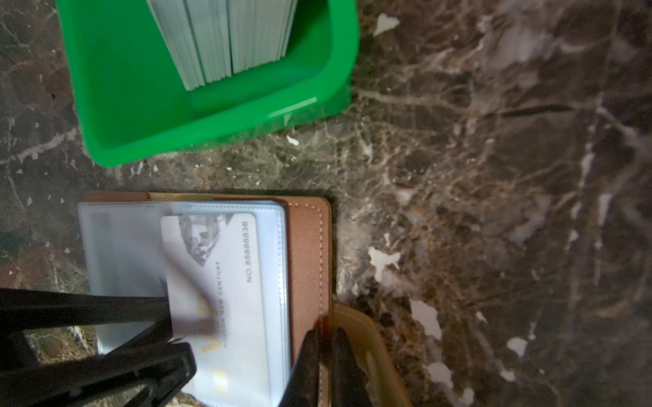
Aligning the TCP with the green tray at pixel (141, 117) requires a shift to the left.
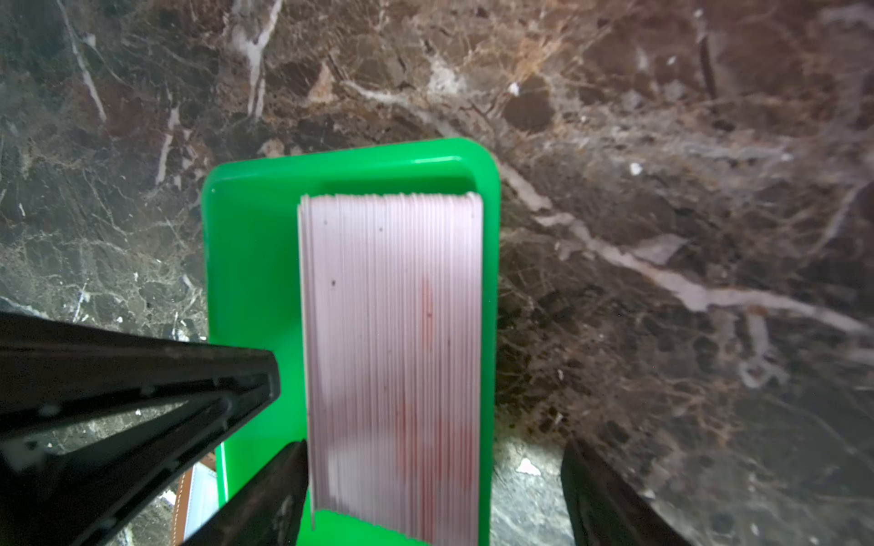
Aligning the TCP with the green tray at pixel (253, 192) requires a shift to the left.
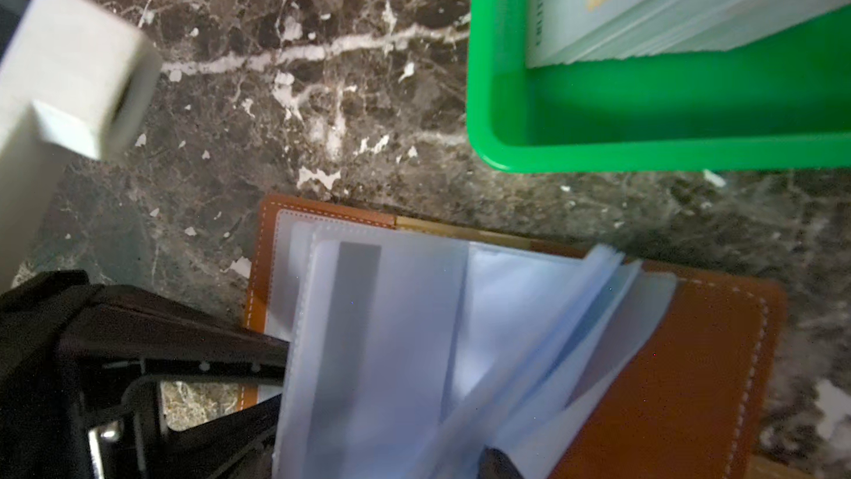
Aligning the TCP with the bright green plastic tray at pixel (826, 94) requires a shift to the right.
